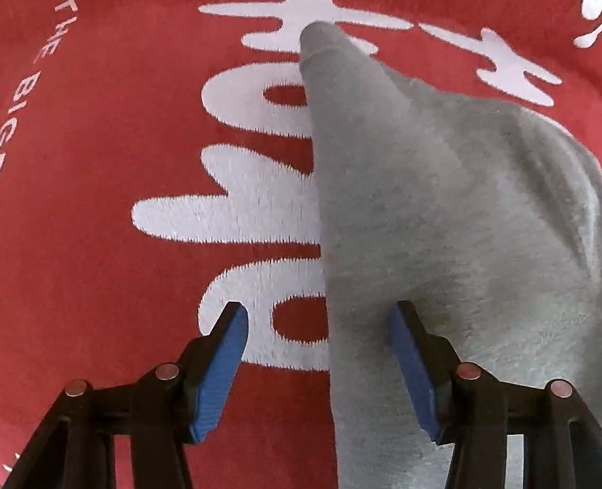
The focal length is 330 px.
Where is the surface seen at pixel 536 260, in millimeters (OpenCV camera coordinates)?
(119, 10, 134)

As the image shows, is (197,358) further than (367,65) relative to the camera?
No

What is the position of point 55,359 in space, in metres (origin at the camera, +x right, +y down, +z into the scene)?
(-0.157, 0.077, 0.156)

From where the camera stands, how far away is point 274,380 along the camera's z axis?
165mm

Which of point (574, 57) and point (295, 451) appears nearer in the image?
point (295, 451)

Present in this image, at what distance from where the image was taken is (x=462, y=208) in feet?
0.445

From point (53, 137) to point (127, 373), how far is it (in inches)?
7.11

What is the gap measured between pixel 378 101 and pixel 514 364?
5.74 inches

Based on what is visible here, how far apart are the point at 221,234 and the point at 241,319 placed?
3.00 inches

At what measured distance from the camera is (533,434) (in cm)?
5.8

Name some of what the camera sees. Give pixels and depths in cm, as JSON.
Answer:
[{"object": "small grey knit garment", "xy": [449, 207], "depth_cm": 13.5}, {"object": "red blanket", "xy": [79, 233], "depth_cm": 17.4}]

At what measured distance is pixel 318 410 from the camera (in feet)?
0.536

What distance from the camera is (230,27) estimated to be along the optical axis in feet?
0.728

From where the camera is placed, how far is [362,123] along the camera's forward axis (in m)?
0.146

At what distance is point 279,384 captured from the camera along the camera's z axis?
16.5 centimetres

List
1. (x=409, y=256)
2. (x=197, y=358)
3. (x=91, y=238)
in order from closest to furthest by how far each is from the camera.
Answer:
(x=197, y=358)
(x=409, y=256)
(x=91, y=238)

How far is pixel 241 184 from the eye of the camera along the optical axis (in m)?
0.189

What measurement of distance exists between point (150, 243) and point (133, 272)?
0.020 metres
